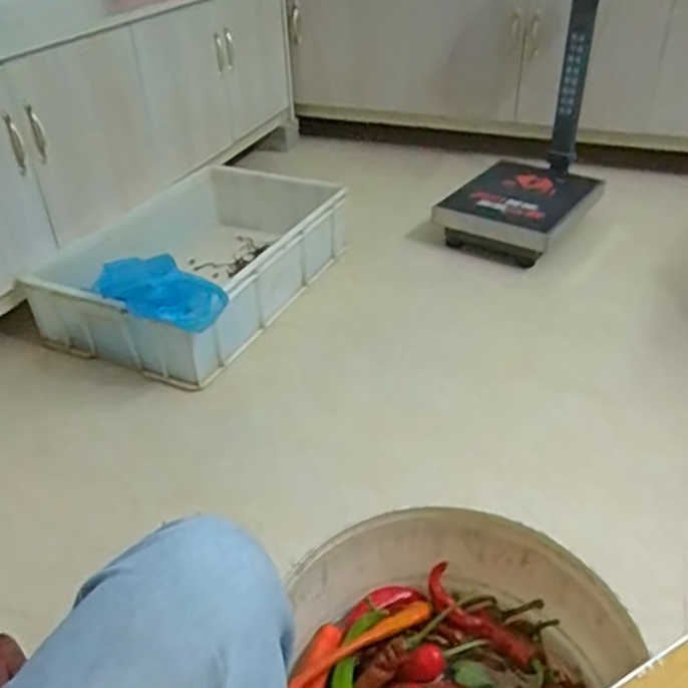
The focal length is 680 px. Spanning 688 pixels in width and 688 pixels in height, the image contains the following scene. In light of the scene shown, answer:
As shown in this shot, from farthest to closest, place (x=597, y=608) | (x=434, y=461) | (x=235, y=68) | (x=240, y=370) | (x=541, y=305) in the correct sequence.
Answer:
(x=235, y=68)
(x=541, y=305)
(x=240, y=370)
(x=434, y=461)
(x=597, y=608)

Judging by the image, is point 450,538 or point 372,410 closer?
point 450,538

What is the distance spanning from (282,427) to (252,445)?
0.064 m

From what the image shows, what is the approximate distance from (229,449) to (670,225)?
1299 millimetres

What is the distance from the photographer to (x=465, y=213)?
174.9cm

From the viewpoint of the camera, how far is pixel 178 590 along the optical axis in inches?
14.52

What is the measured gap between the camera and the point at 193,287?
1.206 metres

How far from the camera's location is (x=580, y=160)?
201.4cm

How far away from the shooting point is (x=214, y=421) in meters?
1.329

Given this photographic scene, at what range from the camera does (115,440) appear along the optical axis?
134.7 centimetres

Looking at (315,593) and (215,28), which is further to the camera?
(215,28)

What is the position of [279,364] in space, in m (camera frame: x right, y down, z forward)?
(-0.131, 0.042, 1.374)

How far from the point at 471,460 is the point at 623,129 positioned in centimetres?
143.9

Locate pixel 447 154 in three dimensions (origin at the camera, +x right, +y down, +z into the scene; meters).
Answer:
(0.350, -0.638, 2.287)

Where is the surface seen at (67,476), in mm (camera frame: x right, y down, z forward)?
(-533, 256, 1308)

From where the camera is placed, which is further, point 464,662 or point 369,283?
point 369,283

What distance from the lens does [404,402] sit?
122.4 cm

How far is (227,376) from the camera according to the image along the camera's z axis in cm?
138.8

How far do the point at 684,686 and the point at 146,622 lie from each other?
0.378m

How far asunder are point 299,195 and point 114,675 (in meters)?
1.524

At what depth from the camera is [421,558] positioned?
27.00 inches

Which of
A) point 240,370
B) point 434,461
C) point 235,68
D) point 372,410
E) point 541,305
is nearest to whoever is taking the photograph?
point 434,461

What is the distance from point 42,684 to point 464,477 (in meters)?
0.789
